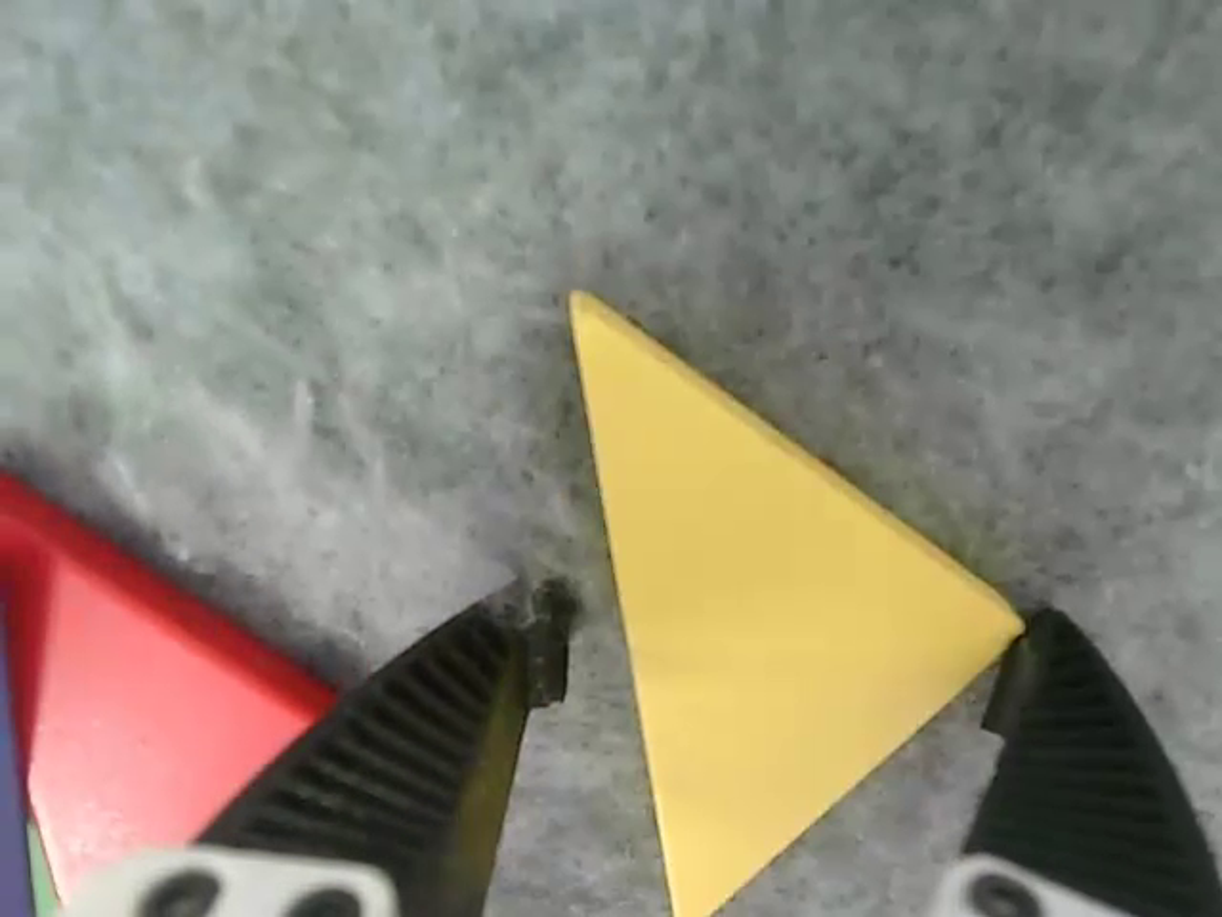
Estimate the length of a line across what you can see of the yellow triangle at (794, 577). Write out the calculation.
Actual span: about 3.9 cm
Edges: (622, 607), (942, 552)
Span in the image = sqrt((942 - 622)^2 + (607 - 552)^2) = 325 px
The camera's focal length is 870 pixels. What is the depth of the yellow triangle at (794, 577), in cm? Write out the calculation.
Distance from the camera = focal length * actual span / span in the image = 870 * 3.9 / 325 = 10.4 cm
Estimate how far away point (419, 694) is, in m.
0.095
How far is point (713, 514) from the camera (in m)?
0.101
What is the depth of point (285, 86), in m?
0.088
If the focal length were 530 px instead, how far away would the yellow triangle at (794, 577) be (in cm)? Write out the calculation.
Distance from the camera = focal length * actual span / span in the image = 530 * 3.9 / 325 = 6.4 cm
